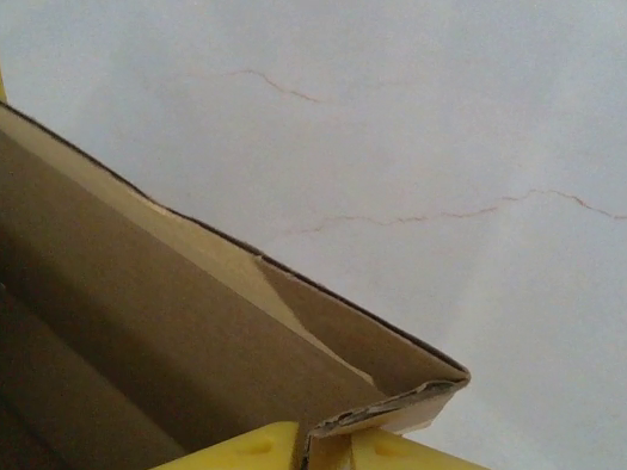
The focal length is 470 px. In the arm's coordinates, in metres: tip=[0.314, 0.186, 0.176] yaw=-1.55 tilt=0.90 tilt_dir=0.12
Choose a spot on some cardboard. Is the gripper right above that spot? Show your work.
Cardboard: pixel (116, 336)
Spot straight below the gripper: (323, 444)
Error right in the picture: about -0.106 m
Error up in the picture: about 0.054 m
Picture right, in the arm's axes = (cos(yaw), sin(yaw)) = (cos(-1.55), sin(-1.55)) = (0.021, -1.000)
Picture up, in the arm's axes = (-sin(yaw), cos(yaw)) = (1.000, 0.021)
Move = error right * picture right + error up * picture up = -0.106 * (0.021, -1.000) + 0.054 * (1.000, 0.021) = (0.052, 0.107) m
Target = tip + move = (0.314, 0.186) + (0.052, 0.107) = (0.366, 0.293) m
Length of the move = sqrt(0.052^2 + 0.107^2) = 0.119 m
Lined up (within 0.02 m)? 0.119 >= 0.02, so no
